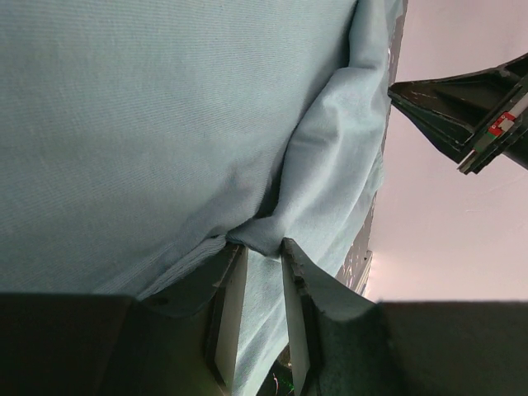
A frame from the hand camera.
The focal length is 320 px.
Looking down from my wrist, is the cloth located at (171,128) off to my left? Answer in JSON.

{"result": true}

